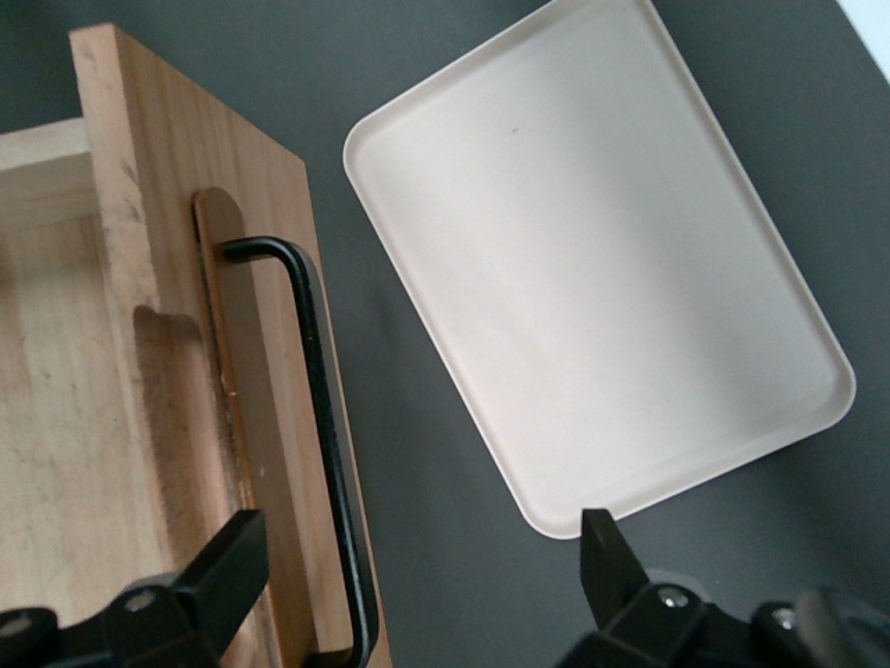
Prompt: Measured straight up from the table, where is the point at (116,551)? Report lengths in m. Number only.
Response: 0.202

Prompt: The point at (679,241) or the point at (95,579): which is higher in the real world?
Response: point at (95,579)

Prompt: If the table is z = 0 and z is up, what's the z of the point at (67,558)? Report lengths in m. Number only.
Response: 0.202

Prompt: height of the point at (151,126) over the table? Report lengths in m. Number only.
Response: 0.290

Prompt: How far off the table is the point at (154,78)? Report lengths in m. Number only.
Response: 0.286

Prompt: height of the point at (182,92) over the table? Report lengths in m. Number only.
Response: 0.269

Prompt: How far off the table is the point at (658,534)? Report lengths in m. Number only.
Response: 0.000

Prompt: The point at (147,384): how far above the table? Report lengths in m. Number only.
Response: 0.303

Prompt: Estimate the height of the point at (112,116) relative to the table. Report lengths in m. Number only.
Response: 0.301

